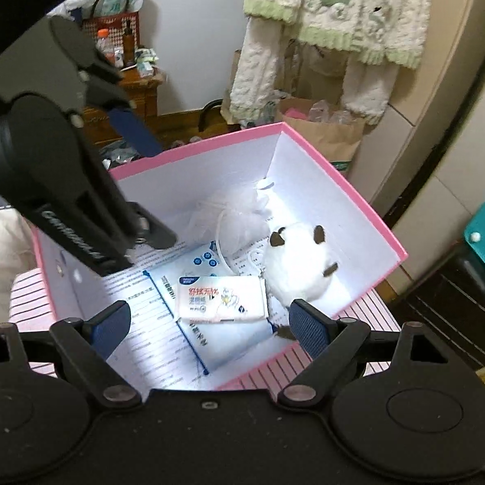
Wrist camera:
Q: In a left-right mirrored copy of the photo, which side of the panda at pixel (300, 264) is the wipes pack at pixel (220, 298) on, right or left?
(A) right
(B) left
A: (A)
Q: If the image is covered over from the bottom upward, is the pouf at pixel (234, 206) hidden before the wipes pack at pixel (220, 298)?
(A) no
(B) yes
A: (A)
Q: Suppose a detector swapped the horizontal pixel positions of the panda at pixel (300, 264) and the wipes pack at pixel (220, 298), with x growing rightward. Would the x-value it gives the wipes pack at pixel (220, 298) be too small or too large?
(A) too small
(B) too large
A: (B)
